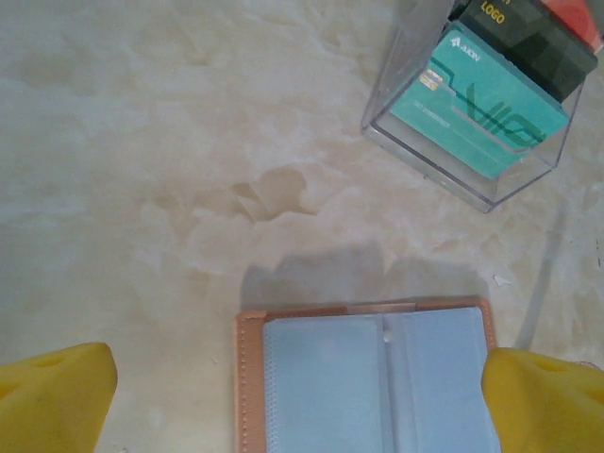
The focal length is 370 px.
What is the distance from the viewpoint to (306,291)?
18.5 cm

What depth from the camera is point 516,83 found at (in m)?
0.198

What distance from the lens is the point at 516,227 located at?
257mm

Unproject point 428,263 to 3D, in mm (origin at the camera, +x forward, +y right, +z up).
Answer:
(219, 79, -20)

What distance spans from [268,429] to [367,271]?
0.092 m

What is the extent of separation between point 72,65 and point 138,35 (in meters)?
0.035

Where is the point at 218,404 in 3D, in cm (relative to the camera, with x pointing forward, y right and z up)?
(15.8, -3.3, -7.5)

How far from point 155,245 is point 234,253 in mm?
35

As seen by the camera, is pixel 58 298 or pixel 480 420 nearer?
pixel 58 298

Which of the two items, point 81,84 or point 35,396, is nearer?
point 35,396

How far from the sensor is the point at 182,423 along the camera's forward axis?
151mm

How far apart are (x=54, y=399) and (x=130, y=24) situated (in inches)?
6.80

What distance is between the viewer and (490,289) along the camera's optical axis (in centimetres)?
23.5

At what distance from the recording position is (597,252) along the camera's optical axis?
288 millimetres

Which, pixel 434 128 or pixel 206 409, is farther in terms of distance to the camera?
pixel 434 128

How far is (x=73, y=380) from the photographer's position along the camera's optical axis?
78 mm

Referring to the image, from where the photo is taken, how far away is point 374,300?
19.9cm
